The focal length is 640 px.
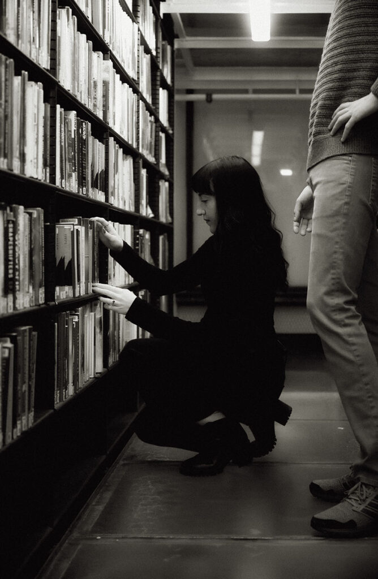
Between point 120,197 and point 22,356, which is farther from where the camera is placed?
point 120,197

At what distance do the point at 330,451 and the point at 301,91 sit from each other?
4.46 meters

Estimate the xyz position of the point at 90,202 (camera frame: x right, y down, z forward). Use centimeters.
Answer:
(-31, -28, 203)

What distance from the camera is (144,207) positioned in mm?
3168

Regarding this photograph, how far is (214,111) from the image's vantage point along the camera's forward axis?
19.9 feet

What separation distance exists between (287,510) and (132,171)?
5.37 ft

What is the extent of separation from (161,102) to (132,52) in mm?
938

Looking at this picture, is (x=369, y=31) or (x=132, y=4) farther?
(x=132, y=4)

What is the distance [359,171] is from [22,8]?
888mm

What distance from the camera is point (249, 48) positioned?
527 centimetres

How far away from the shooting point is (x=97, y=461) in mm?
2111

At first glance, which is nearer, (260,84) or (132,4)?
(132,4)

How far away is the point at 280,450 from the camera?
7.85 feet

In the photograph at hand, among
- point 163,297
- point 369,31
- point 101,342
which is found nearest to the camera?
point 369,31

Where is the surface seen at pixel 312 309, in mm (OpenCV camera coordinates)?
(327, 52, 1680)

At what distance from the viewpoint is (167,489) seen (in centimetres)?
196

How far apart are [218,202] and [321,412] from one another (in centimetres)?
140

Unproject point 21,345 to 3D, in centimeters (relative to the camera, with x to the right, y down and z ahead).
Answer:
(-36, 12, 138)

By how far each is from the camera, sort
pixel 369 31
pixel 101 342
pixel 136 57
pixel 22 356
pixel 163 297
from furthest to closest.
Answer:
pixel 163 297 → pixel 136 57 → pixel 101 342 → pixel 369 31 → pixel 22 356

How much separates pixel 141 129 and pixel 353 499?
6.60 feet

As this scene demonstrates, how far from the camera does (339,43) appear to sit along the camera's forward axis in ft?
5.50

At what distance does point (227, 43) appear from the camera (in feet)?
15.9

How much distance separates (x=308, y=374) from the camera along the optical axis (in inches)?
161
